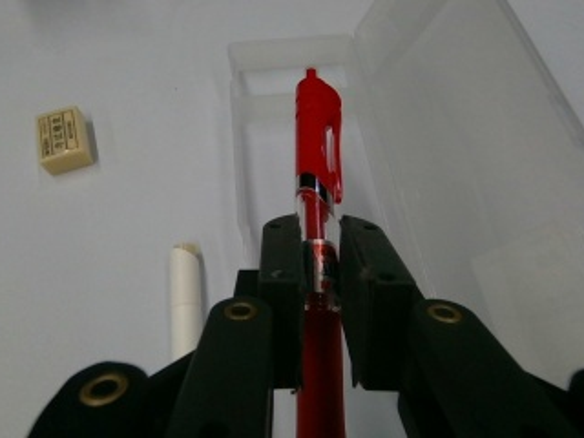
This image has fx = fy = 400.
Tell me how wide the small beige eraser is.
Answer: 2.3cm.
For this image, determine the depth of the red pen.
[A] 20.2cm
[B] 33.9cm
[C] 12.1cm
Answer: C
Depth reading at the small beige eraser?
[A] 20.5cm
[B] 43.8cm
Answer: A
